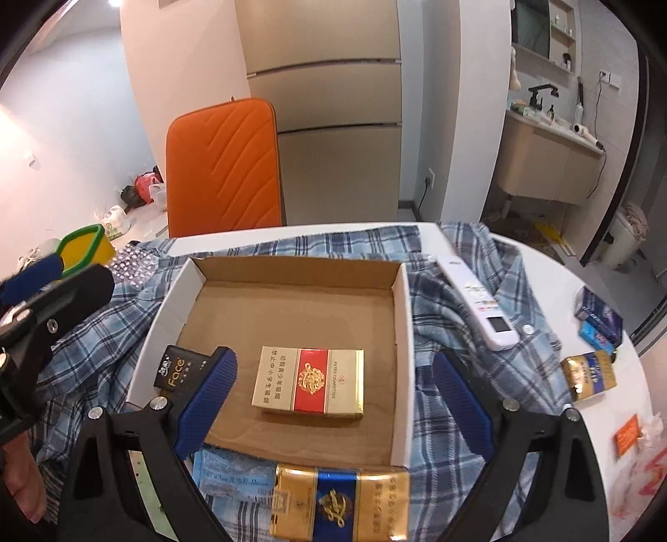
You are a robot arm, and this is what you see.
Input: distance from camera to the orange chevron-stitched chair at pixel column 223, row 167?
Output: 48.2 cm.
Input: Of the gold-and-red pack at pixel column 309, row 382 and the blue-and-white plaid shirt at pixel column 455, row 302, which one is farther from the camera?
Output: The blue-and-white plaid shirt.
Input: Estimate the distance between the camera and the spot at column 340, row 355.
Output: 20.5 cm.
Input: Can you tell how far the spot at column 304, row 439 is from the camera?
Output: 17.9 cm.
Input: Would you say the spot at column 164, row 412 lies more than 3 cm from where the camera is?
Output: Yes.
Input: Pick the nearer of the spot at column 392, row 441 and the spot at column 411, row 172.
Output: The spot at column 392, row 441.
